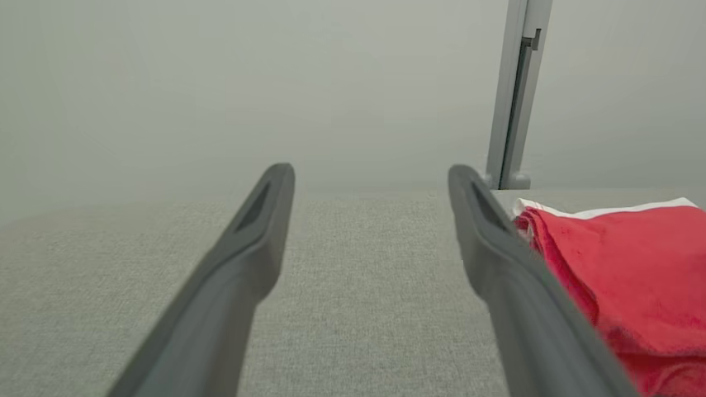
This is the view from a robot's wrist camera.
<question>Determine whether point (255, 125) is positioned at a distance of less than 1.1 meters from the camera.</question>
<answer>yep</answer>
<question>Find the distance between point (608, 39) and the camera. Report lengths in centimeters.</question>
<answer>60.6 centimeters from the camera.</answer>
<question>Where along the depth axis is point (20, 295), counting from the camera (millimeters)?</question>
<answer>Maybe 325 millimeters.</answer>
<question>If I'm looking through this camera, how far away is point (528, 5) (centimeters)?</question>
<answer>That's 59.4 centimeters.</answer>
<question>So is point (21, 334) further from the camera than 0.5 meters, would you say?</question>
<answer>nope</answer>
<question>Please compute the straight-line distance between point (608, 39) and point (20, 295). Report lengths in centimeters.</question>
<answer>Straight line: 80.0 centimeters.</answer>
